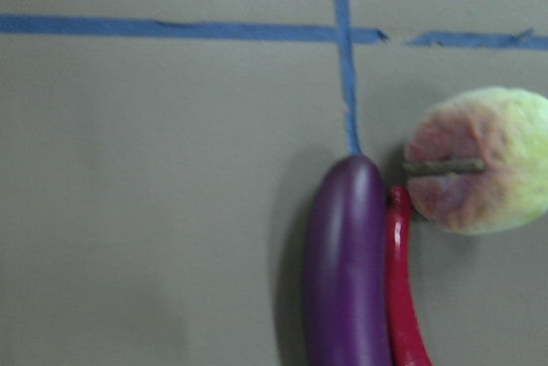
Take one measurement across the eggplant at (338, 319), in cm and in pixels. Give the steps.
Actual size ~ 4.1 cm
Edge pixels: (303, 323), (385, 315)
Size in pixels = sqrt((385 - 303)**2 + (323 - 315)**2) = 82 px
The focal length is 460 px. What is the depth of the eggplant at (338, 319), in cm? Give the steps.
Depth = focal length * actual size / size in pixels = 460 * 4.1 / 82 = 23.0 cm
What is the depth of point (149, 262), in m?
0.236
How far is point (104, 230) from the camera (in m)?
0.232
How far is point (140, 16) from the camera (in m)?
0.243
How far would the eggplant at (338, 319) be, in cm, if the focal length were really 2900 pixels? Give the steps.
Depth = focal length * actual size / size in pixels = 2900 * 4.1 / 82 = 145.0 cm
